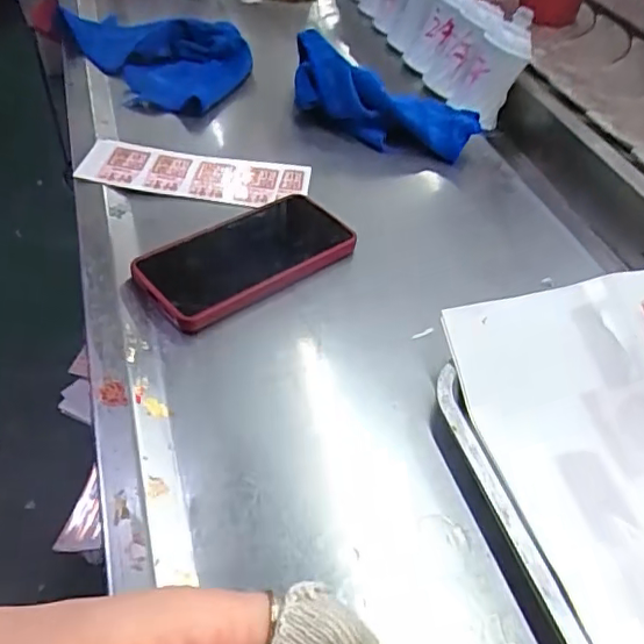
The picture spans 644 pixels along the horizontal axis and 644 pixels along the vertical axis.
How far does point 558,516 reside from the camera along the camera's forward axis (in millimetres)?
382

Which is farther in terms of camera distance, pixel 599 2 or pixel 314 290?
pixel 599 2

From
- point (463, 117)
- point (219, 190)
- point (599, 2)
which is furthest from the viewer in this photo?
point (599, 2)

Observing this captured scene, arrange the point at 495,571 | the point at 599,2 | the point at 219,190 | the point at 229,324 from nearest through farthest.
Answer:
the point at 495,571 → the point at 229,324 → the point at 219,190 → the point at 599,2

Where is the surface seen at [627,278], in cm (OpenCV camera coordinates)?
(22.1, -3.2, 46.9)

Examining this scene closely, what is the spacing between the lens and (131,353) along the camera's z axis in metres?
0.431

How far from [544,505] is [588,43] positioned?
728 mm

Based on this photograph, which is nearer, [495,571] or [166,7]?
[495,571]

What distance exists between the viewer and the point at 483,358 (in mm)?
431

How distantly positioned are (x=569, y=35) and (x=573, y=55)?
7.3 cm

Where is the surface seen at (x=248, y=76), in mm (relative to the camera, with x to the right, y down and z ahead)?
(-87, -290, 765)

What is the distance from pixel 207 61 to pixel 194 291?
0.411m

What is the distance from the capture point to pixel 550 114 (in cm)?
70.8

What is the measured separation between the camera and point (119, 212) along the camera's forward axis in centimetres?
54.2

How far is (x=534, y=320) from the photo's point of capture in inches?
17.54

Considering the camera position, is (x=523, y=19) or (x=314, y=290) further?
(x=523, y=19)

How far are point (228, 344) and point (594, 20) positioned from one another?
0.769 m

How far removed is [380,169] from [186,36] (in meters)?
0.281

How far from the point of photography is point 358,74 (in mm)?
692

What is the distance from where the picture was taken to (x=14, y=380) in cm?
126.4

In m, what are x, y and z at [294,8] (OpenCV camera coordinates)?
(-0.043, -0.497, 1.029)

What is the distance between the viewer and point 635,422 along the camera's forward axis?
41.7 centimetres

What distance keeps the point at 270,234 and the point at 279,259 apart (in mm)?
29
